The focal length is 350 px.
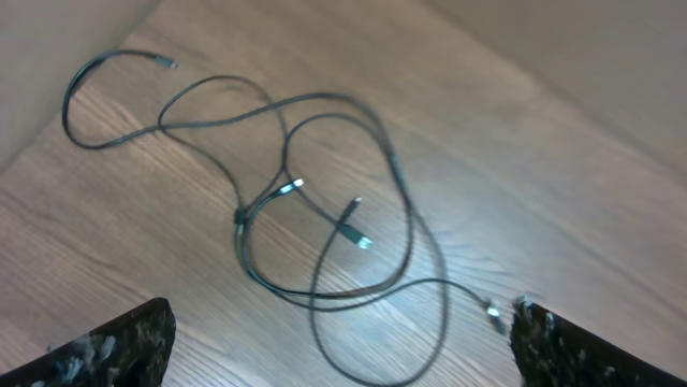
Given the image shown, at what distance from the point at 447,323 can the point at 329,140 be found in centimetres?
27.5

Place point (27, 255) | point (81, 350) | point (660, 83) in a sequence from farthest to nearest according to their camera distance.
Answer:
point (27, 255) > point (660, 83) > point (81, 350)

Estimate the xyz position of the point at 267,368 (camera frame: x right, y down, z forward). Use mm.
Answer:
(-92, 209, 417)

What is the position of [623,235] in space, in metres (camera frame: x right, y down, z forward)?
(0.369, 0.055, 0.457)

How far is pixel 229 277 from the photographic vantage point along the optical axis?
16.90 inches

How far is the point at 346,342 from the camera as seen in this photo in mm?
424

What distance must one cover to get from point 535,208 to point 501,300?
129 millimetres

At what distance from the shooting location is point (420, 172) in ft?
1.501

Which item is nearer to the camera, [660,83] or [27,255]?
[660,83]

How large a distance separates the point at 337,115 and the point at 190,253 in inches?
10.08

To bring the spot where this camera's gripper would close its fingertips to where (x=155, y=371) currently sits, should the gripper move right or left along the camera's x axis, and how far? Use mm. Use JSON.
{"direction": "left", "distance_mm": 46}

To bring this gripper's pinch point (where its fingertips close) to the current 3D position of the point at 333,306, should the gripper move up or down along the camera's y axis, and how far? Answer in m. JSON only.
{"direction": "down", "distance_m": 0.105}

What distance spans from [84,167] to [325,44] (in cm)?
35.3

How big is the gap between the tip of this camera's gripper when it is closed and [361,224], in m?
0.350

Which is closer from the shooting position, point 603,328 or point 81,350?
point 81,350

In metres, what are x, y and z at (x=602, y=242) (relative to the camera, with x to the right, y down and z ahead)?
(0.340, 0.064, 0.455)

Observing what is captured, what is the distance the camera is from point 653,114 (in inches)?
16.80

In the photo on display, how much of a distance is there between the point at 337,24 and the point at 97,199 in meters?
0.390

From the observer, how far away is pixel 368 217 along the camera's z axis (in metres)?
0.446

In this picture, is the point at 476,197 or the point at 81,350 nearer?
the point at 81,350

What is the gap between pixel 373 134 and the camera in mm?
462

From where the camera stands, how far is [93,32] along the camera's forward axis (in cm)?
45.4

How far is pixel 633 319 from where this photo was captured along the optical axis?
44.2cm

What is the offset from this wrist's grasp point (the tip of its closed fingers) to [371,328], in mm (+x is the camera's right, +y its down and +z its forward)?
(35, 131, 332)

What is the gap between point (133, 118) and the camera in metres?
0.452

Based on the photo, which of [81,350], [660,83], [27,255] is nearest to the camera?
[81,350]
